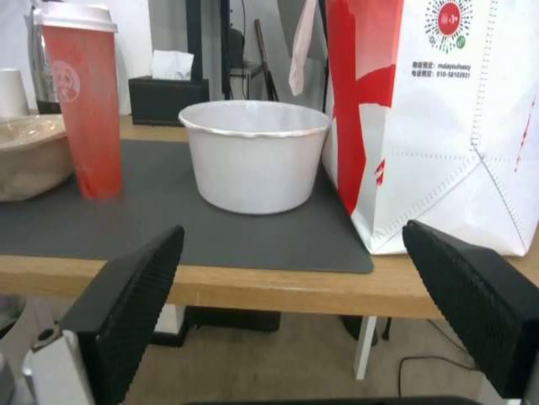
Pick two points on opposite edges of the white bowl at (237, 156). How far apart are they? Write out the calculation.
Physical size ≈ 18.0 cm
Opposite edges: (191, 154), (319, 160)
Size in pixels = √((319 − 191)² + (160 − 154)²) = 128 px
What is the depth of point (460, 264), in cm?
8.9
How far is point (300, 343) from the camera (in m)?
1.277
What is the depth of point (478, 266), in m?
0.085
